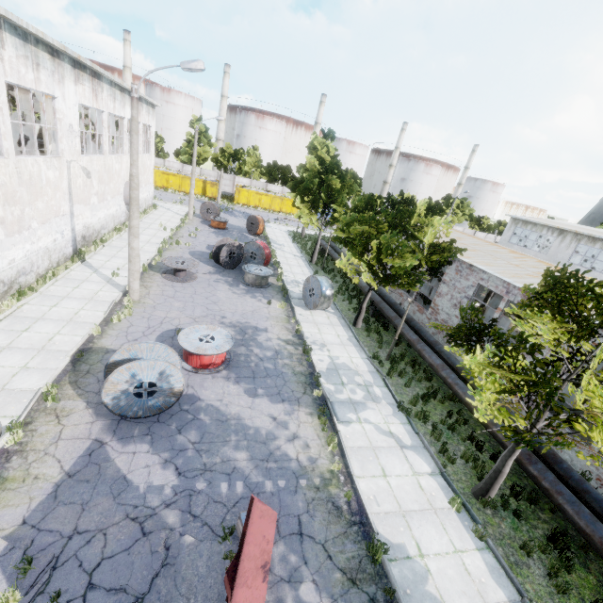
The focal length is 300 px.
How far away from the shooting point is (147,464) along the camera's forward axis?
7641 millimetres

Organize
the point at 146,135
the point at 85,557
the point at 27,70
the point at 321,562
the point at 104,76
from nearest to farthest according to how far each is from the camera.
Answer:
the point at 85,557
the point at 321,562
the point at 27,70
the point at 104,76
the point at 146,135

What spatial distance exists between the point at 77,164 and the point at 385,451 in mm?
20771

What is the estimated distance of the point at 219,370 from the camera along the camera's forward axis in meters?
11.4

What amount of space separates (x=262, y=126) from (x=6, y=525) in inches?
3383

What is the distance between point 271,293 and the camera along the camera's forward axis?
19.3 m

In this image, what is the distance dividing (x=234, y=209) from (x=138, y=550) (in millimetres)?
42108

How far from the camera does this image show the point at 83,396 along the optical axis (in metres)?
9.07

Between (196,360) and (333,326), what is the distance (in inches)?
323

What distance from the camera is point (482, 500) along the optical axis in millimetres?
8734

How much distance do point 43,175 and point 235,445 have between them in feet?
49.0

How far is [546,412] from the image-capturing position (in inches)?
303

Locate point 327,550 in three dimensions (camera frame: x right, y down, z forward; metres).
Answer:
(0.59, 5.63, 6.81)

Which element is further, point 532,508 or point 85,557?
point 532,508

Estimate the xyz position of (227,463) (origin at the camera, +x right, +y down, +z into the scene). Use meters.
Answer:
(-2.00, 4.38, 8.17)

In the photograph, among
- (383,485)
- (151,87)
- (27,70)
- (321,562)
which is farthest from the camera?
(151,87)

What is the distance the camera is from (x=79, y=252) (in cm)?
1736

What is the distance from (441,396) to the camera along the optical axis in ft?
43.4

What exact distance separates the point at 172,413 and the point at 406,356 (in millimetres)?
11484

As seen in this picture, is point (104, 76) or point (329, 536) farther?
point (104, 76)

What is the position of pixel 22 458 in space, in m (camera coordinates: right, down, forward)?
(-6.59, 3.70, 7.12)

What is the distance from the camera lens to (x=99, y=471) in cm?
724
